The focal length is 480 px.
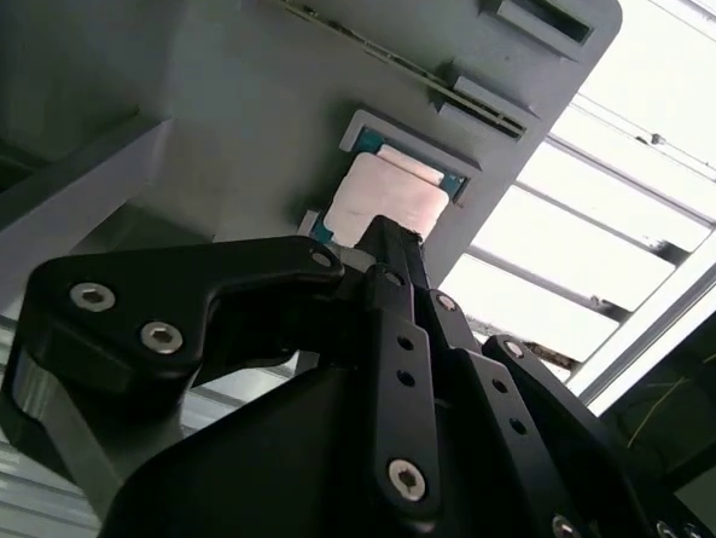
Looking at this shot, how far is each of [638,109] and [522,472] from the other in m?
0.18

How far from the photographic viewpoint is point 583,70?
181mm

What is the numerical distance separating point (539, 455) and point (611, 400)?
0.24 meters

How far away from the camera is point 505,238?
0.23m

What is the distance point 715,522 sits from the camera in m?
1.46

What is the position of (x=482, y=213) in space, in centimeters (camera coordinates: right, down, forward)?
(5.6, -2.5, 21.5)

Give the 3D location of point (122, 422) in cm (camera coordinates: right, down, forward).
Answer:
(-3.4, 2.2, 6.7)

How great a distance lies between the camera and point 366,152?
189mm

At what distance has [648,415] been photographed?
1.41m

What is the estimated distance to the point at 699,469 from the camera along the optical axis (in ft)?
4.98

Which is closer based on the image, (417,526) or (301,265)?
(417,526)

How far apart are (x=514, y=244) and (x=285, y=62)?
0.13 meters

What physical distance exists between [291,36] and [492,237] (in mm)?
124

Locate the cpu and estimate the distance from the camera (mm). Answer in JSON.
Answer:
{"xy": [388, 195], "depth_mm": 197}

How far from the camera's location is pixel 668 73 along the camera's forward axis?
0.620 feet

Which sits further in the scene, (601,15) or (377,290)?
(601,15)

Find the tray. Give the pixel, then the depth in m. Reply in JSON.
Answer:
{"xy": [214, 104], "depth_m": 0.195}

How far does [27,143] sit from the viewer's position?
0.21m

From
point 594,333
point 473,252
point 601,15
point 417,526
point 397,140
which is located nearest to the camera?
point 417,526
